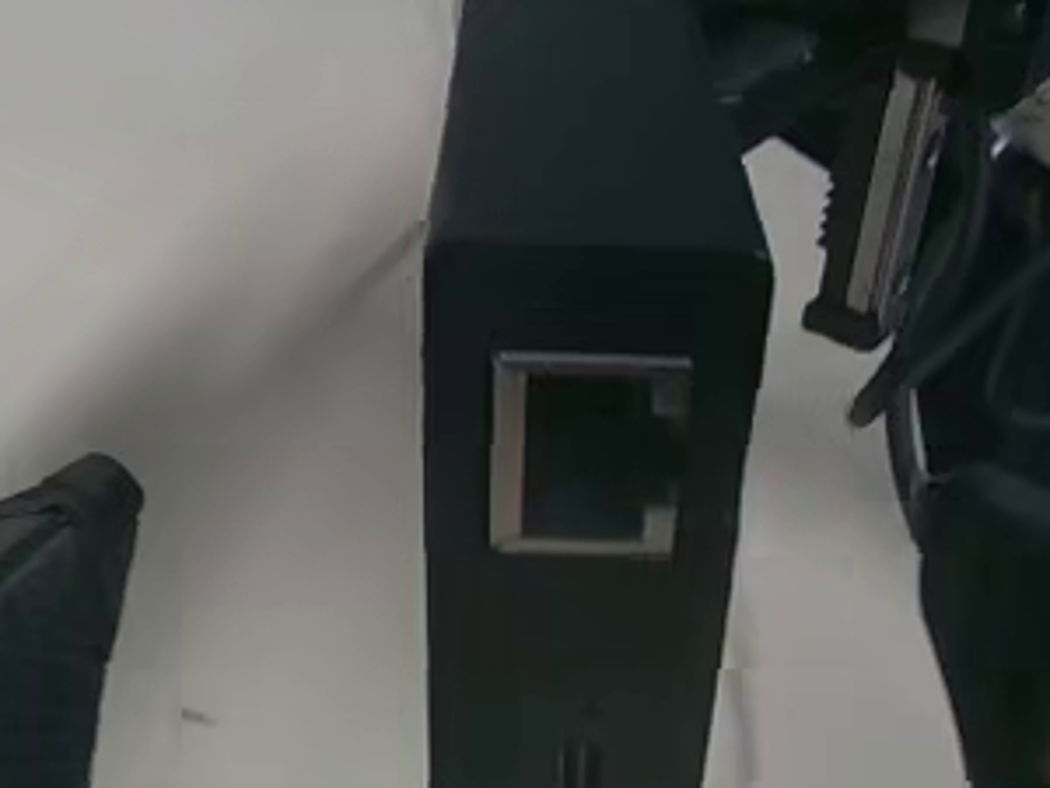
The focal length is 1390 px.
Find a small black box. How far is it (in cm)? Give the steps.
Location: (596, 267)
Edge pixels: (425, 447), (743, 459)
Apparent span = √((743 − 425)² + (459 − 447)²) = 318 px
True span ≈ 1.9 cm
Depth = focal length × true span ÷ apparent span = 1390 × 1.9 ÷ 318 = 8.3 cm
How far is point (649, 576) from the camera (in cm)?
8.4
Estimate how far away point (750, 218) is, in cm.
8.3
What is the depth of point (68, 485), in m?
0.102
